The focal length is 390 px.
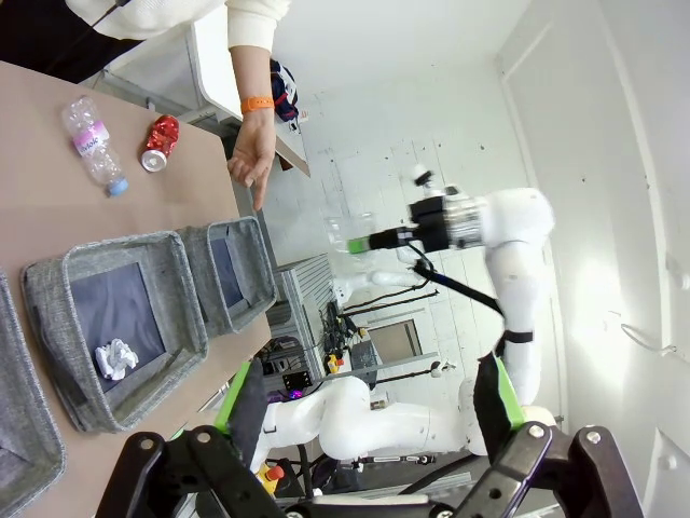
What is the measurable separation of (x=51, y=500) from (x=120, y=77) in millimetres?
2392

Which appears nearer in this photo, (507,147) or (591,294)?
(591,294)

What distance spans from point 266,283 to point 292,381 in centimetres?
142.3

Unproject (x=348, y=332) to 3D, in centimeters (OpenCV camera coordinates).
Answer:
(0.1, 49.4, 289.4)

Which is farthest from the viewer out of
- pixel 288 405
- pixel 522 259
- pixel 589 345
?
pixel 589 345

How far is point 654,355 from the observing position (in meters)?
1.82

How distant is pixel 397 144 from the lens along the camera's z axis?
3.31 metres

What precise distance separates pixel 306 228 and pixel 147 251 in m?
2.90

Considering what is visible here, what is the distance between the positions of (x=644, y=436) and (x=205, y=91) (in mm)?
3080

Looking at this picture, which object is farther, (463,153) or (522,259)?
(463,153)

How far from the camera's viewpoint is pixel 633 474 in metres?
2.02

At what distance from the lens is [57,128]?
43.4 cm

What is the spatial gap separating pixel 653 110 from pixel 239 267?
6.692ft

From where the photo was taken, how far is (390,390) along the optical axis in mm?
3660

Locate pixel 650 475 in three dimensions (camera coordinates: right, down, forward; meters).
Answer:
(2.024, 1.397, 1.761)

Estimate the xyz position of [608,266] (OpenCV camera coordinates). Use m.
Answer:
(1.814, -0.005, 2.313)

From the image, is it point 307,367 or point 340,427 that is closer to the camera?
point 340,427

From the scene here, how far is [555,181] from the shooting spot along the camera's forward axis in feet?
9.45

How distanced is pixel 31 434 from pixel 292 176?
3286 mm

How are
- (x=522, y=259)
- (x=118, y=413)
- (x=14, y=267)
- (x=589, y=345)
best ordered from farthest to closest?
1. (x=589, y=345)
2. (x=522, y=259)
3. (x=118, y=413)
4. (x=14, y=267)

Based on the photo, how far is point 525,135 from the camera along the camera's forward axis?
3191 millimetres

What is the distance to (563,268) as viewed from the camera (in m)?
3.12

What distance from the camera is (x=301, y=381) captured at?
2.22m
